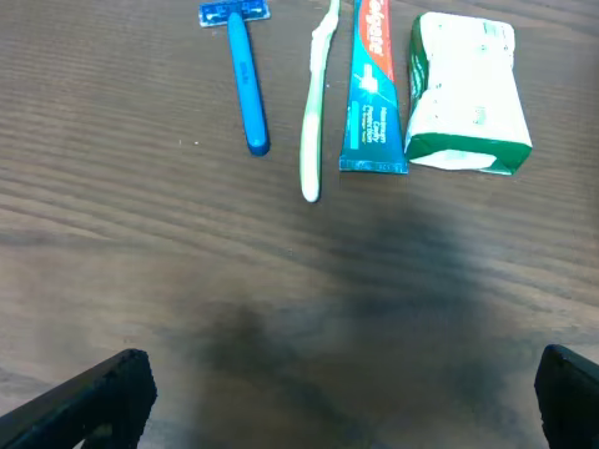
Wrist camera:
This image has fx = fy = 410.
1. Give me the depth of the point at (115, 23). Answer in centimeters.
26.4 centimeters, roughly.
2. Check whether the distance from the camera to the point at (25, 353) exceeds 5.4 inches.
Yes
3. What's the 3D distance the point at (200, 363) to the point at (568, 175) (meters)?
It comes to 0.200 meters.
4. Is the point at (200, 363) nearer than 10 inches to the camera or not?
Yes
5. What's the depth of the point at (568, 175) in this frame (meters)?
Roughly 0.198 meters from the viewpoint.
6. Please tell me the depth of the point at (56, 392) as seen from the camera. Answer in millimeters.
I'd say 74 millimeters.
